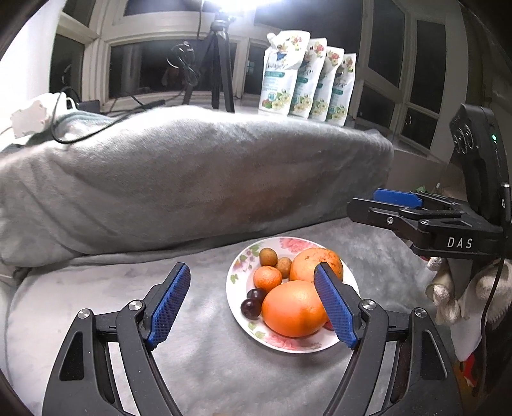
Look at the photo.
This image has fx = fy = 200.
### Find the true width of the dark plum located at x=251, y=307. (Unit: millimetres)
22

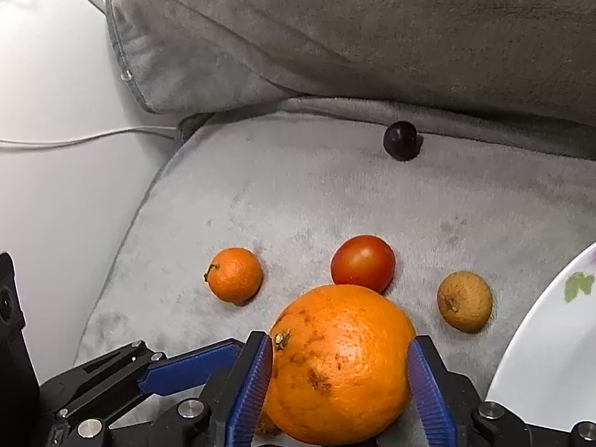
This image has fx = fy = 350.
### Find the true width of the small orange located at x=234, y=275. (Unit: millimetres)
36

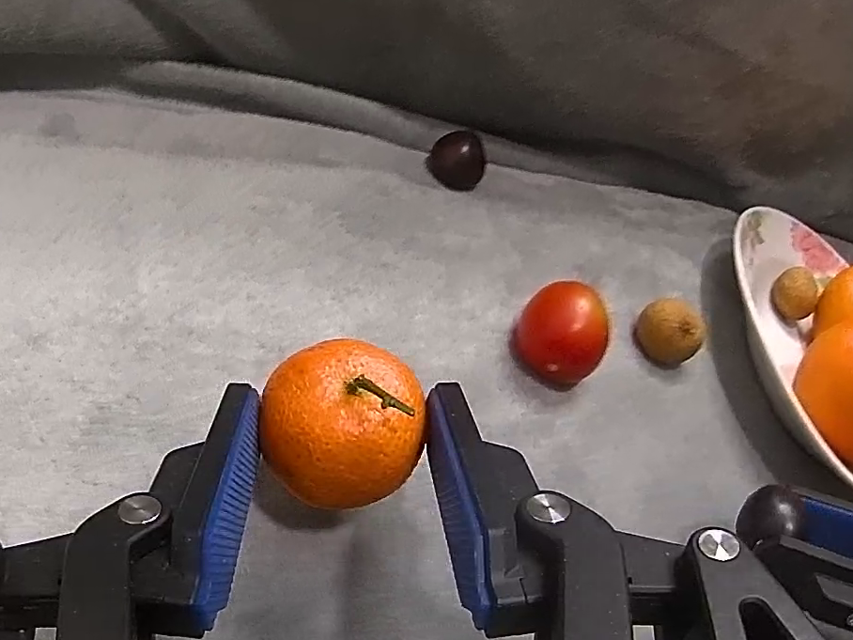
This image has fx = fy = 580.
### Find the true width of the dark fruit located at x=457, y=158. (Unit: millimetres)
24

